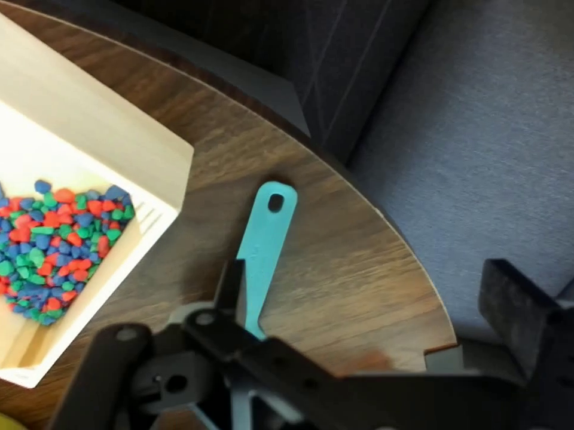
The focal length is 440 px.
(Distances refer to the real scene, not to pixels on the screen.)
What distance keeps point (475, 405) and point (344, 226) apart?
170 mm

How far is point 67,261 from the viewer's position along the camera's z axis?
0.225 meters

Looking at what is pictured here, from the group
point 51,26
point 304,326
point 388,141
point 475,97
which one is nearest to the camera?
point 51,26

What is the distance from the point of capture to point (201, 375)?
4.42 inches

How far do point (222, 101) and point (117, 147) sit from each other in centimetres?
5.9

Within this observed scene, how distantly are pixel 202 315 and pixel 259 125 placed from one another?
12.5 centimetres

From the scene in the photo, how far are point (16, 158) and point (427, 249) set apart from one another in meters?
1.043

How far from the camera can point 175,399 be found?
4.40 inches

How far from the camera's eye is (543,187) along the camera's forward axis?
103.8 cm

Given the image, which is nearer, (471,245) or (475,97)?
(475,97)

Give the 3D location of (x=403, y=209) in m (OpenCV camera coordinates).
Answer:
(0.281, -0.014, 1.059)

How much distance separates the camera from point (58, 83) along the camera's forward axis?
176 millimetres

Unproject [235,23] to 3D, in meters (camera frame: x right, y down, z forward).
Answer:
(-0.134, -0.496, 1.137)

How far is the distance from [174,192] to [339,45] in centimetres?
110.9

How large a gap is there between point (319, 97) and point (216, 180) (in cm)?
107.5

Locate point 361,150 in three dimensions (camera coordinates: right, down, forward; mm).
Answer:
(195, -170, 1153)

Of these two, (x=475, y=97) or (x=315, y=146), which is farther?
(x=475, y=97)

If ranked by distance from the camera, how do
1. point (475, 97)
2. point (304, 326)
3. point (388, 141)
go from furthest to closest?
point (388, 141), point (475, 97), point (304, 326)

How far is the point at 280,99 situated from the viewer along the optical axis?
1042 millimetres

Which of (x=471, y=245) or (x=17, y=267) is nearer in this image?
(x=17, y=267)

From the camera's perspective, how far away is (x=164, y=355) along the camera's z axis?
108 millimetres

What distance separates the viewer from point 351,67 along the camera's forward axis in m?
1.208

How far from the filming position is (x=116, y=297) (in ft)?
0.888
